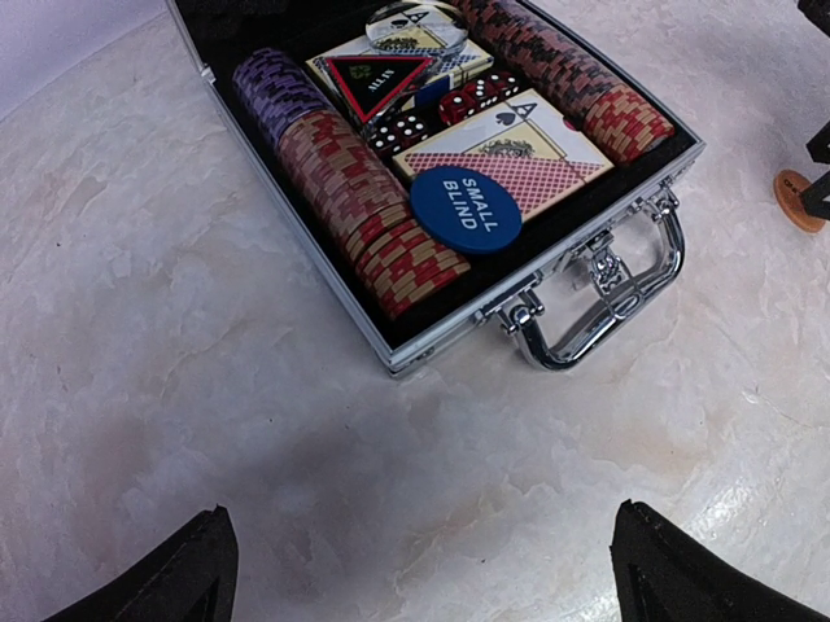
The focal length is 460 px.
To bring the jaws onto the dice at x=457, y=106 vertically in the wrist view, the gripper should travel 8.5 cm up.
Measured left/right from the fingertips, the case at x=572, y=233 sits 6.5 cm right.
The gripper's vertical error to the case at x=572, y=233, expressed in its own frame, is 3.5 cm up.
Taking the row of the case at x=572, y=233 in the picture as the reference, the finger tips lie below it.
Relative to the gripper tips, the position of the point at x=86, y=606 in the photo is lower.
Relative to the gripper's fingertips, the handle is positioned 9.3 cm right, 1.1 cm up and 11.3 cm forward.
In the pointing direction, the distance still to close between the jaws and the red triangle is 19.3 cm.
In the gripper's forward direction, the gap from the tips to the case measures 11.8 cm.
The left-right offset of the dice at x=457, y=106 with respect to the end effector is 2.1 cm right.
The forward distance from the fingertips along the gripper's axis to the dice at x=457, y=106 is 19.0 cm.
